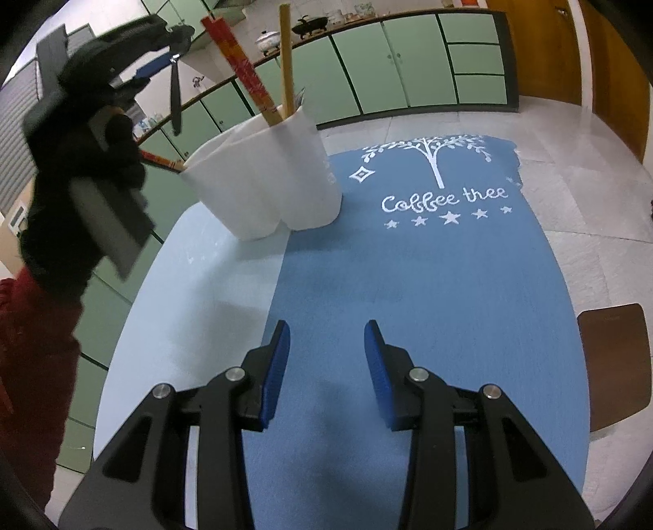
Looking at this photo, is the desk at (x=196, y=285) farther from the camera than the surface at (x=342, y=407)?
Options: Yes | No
Yes

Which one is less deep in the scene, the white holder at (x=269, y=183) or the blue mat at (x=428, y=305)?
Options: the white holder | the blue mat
the blue mat

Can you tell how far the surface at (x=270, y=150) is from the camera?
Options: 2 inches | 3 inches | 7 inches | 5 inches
7 inches

